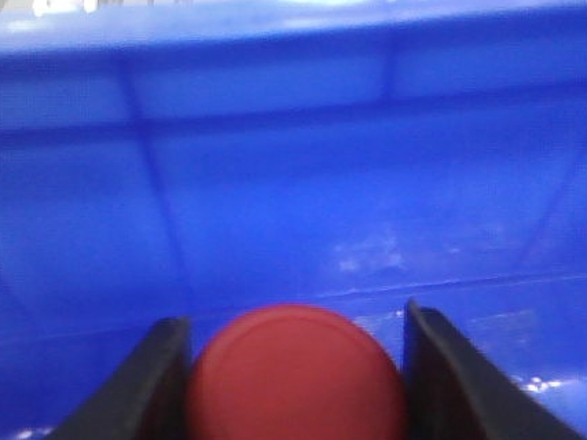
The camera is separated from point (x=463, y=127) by 20.8 cm.
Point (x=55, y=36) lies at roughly 16.8 cm from the camera.
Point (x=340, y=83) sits 18.7 cm from the camera.
